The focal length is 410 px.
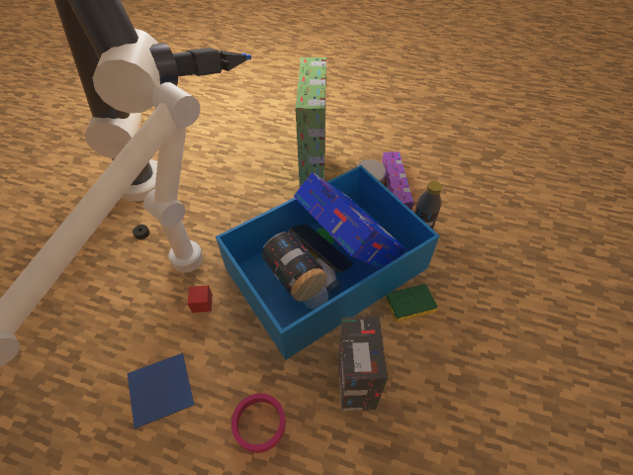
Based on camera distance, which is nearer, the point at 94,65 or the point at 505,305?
the point at 94,65

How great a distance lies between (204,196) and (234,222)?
12.7cm

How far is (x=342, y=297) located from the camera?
75.9cm

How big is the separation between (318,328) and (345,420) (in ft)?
0.556

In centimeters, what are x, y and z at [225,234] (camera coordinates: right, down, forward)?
(-18.9, -0.7, 84.6)

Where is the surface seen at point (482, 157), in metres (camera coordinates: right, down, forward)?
(0.470, -0.226, 1.164)

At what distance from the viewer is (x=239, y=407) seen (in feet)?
2.387

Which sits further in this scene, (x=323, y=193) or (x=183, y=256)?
(x=183, y=256)

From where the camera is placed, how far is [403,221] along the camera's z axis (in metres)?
0.919

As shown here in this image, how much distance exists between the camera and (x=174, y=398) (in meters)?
0.757

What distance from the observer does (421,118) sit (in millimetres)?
1278

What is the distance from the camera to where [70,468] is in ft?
2.267

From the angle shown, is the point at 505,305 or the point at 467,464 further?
the point at 505,305

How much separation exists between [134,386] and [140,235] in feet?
1.185

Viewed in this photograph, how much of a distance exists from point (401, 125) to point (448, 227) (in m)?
0.409

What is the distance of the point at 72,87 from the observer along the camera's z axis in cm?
139.3

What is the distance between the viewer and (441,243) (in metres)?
0.977

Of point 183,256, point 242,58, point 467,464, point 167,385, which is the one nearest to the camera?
point 467,464

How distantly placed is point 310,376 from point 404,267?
28.6 centimetres

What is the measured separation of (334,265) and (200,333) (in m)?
0.309

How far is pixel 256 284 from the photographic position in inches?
35.72

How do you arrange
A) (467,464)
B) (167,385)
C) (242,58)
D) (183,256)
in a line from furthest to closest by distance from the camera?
1. (183,256)
2. (242,58)
3. (167,385)
4. (467,464)

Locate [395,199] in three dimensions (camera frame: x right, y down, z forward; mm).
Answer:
(174, -84, 906)
